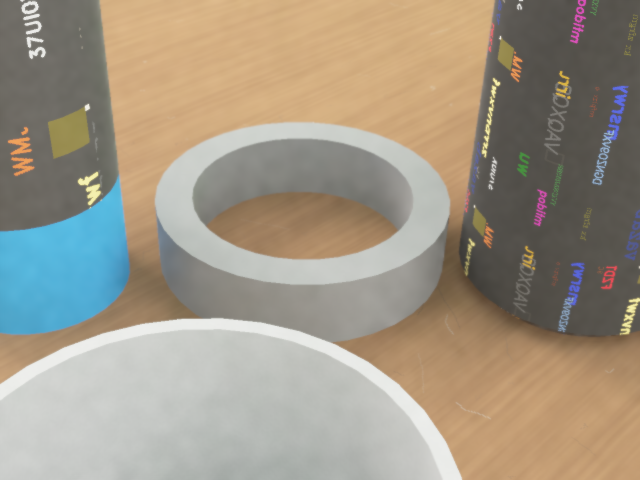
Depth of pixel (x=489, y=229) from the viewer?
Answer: 29.5 cm
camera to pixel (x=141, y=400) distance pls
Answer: 17.7 cm
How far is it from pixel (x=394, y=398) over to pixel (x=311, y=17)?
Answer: 37.8 cm
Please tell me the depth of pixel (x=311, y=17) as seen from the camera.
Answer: 50.7 cm
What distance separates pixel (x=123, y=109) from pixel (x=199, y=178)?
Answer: 10.5 cm
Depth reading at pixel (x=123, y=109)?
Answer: 41.7 cm
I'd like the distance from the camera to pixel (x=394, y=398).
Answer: 16.0 cm
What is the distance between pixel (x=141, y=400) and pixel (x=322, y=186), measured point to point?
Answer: 19.6 cm
